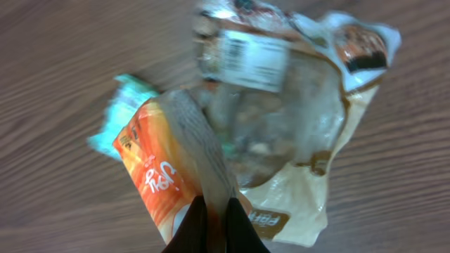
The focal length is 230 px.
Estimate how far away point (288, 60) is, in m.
0.17
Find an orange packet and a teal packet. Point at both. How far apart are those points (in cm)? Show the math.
Orange packet: pixel (165, 179), depth ≈ 9.7 cm
Teal packet: pixel (126, 91), depth ≈ 20.8 cm
Offset in the image plane ≈ 8.3 cm
Depth offset = 20.8 - 9.7 = 11.1 cm
Distance = sqrt(offset in the image plane^2 + depth offset^2) = sqrt(8.3^2 + 11.1^2) = 13.9 cm
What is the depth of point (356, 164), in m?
0.21
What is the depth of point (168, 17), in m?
0.20
